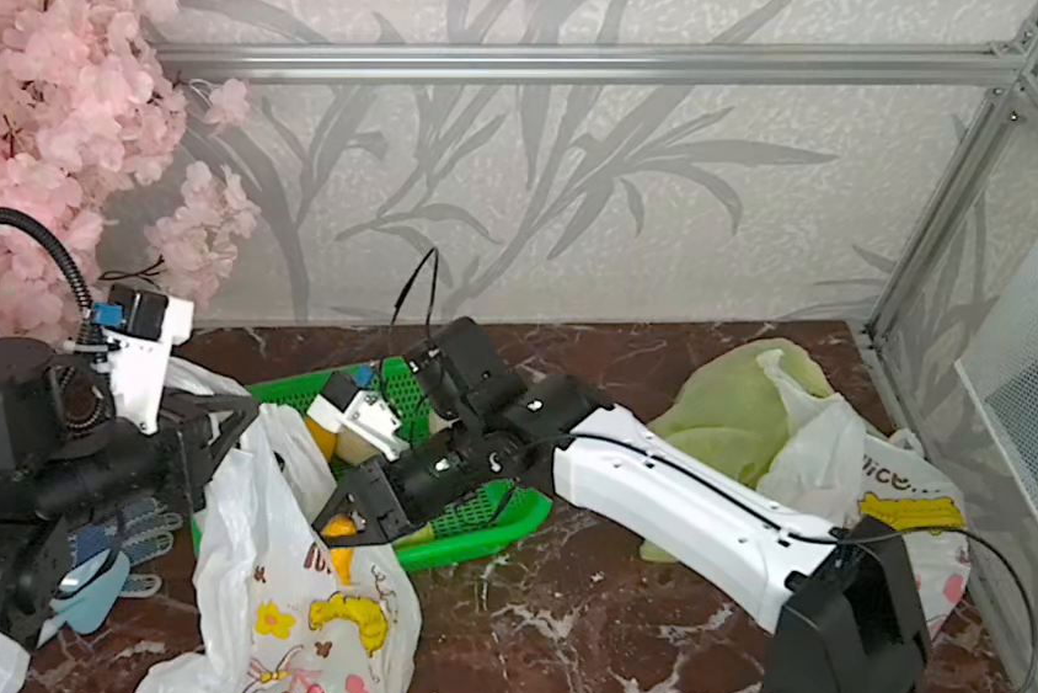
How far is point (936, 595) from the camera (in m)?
0.867
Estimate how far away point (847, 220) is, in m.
1.155
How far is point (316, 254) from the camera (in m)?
1.185
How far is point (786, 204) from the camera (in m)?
1.139
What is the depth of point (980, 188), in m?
1.064
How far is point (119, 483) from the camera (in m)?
0.574
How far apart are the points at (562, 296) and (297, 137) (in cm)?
41.7
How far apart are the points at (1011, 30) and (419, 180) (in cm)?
65.1
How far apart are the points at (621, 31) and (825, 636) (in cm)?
70.8
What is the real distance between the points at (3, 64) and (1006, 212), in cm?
105.0
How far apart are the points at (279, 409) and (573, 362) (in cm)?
56.2
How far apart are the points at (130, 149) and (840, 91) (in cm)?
77.4
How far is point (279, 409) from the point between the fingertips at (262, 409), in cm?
7.2
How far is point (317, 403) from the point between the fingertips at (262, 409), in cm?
9.4
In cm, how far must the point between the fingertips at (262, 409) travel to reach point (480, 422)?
16.3
